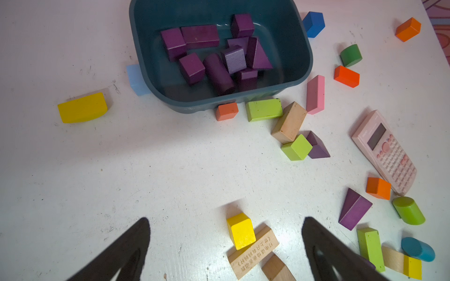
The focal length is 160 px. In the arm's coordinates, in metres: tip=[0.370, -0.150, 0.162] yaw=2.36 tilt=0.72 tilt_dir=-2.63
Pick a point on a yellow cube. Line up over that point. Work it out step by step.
Yellow cube: at (241, 230)
Going straight down, the gripper lands at: (203, 197)
Offset right in the picture: about 0.049 m
Offset up in the picture: about -0.038 m
Picture right, in the arm's axes = (cos(yaw), sin(yaw)) = (cos(2.36), sin(2.36)) = (-0.710, 0.704)
Picture up, in the arm's axes = (-sin(yaw), cos(yaw)) = (-0.704, -0.710)
Move = offset right * picture right + offset up * picture up = 0.049 * (-0.710, 0.704) + (-0.038) * (-0.704, -0.710) = (-0.008, 0.061) m
New position = tip + move = (0.370, -0.150) + (-0.008, 0.061) = (0.362, -0.089) m
Distance to move = sqrt((-0.008)^2 + 0.061^2) = 0.062 m
Already lined up (within 0.02 m)? 0.062 >= 0.02, so no
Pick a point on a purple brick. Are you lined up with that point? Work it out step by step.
Purple brick: at (175, 46)
Going straight down, the gripper lands at: (203, 197)
Offset right in the picture: about -0.048 m
Offset up in the picture: about 0.202 m
Picture right, in the arm's axes = (cos(yaw), sin(yaw)) = (cos(2.36), sin(2.36)) = (-0.710, 0.704)
Picture up, in the arm's axes = (-sin(yaw), cos(yaw)) = (-0.704, -0.710)
Move = offset right * picture right + offset up * picture up = -0.048 * (-0.710, 0.704) + 0.202 * (-0.704, -0.710) = (-0.108, -0.177) m
New position = tip + move = (0.370, -0.150) + (-0.108, -0.177) = (0.262, -0.327) m
Distance to move = sqrt((-0.108)^2 + (-0.177)^2) = 0.207 m
Lined up (within 0.02 m)? 0.207 >= 0.02, so no
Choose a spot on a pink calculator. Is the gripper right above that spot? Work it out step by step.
Pink calculator: at (374, 138)
Going straight down, the gripper lands at: (203, 197)
Offset right in the picture: about 0.321 m
Offset up in the picture: about 0.091 m
Picture right, in the arm's axes = (cos(yaw), sin(yaw)) = (cos(2.36), sin(2.36)) = (-0.710, 0.704)
Picture up, in the arm's axes = (-sin(yaw), cos(yaw)) = (-0.704, -0.710)
Move = offset right * picture right + offset up * picture up = 0.321 * (-0.710, 0.704) + 0.091 * (-0.704, -0.710) = (-0.292, 0.161) m
New position = tip + move = (0.370, -0.150) + (-0.292, 0.161) = (0.078, 0.011) m
Distance to move = sqrt((-0.292)^2 + 0.161^2) = 0.333 m
Lined up (within 0.02 m)? 0.333 >= 0.02, so no
